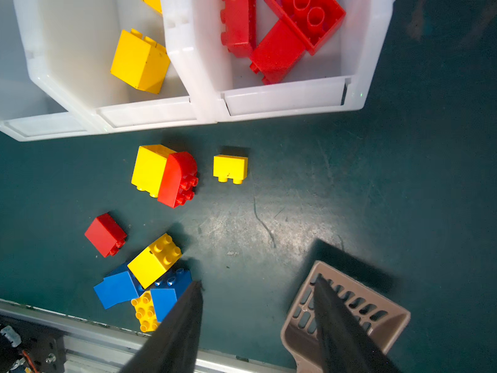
[request] Quick one, camera's view: which side of the yellow lego seen at (141, 60) is farther from the gripper, right or left? Return JSON.
[reply] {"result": "left"}
[request] If the red lego seen at (104, 233) slid sideways at a constant speed, which way, right or left, would get it out of the photo later? Return JSON.
[reply] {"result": "right"}
